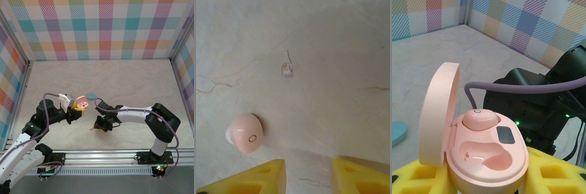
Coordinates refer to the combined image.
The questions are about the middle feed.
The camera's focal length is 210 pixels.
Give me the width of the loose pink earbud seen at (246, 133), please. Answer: 1.8 cm
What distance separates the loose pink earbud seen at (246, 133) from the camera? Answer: 10.1 cm
